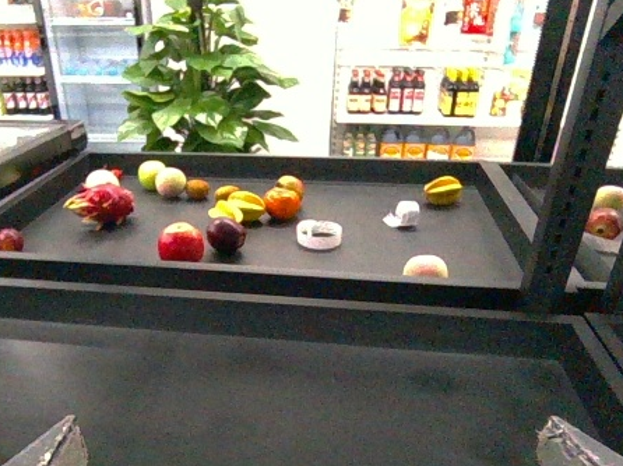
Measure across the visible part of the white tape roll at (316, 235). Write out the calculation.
Physical span: about 9.3 cm
Edges: (298, 234), (341, 234)
Span in the image = 341 - 298 = 43 px
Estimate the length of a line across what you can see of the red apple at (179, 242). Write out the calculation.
Physical span: about 8.7 cm
Edges: (158, 242), (203, 242)
Span in the image = 203 - 158 = 45 px
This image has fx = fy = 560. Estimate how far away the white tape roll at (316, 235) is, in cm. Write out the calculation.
Depth = focal length * physical span / span in the image = 560 * 9.3 / 43 = 121.1 cm
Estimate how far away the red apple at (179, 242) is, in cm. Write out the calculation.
Depth = focal length * physical span / span in the image = 560 * 8.7 / 45 = 108.3 cm
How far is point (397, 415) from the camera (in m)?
0.739
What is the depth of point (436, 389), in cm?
78.1
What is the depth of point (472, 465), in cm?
66.4
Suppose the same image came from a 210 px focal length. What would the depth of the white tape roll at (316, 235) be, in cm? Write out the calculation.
Depth = focal length * physical span / span in the image = 210 * 9.3 / 43 = 45.4 cm
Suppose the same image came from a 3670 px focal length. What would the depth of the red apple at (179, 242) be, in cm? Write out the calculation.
Depth = focal length * physical span / span in the image = 3670 * 8.7 / 45 = 709.5 cm
